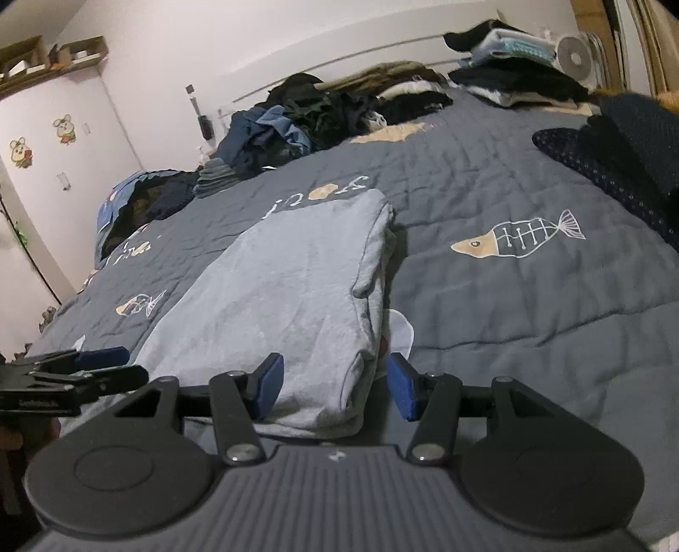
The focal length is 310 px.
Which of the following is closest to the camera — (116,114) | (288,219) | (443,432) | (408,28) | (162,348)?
(443,432)

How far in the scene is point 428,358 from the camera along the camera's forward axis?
0.208 m

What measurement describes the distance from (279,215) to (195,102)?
2.025 m

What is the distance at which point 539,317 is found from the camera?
190 mm

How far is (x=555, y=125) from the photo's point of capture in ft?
1.628

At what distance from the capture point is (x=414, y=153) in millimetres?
569

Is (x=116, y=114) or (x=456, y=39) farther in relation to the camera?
(x=116, y=114)

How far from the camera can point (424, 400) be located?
3.53 inches

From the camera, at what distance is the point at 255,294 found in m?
0.295

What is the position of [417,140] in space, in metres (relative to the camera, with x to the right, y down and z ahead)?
(0.183, -0.323, 0.640)

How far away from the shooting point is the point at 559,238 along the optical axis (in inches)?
9.19

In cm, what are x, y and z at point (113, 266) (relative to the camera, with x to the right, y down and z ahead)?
(-62.5, -5.5, 73.0)

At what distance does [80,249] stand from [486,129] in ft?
7.781

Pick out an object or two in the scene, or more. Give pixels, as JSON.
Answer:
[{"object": "dark dotted garment", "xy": [615, 161]}]

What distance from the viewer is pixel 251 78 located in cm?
159.9

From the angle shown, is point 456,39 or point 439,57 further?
point 439,57

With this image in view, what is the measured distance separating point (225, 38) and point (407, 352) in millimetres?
2185

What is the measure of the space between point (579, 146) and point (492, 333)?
362 mm
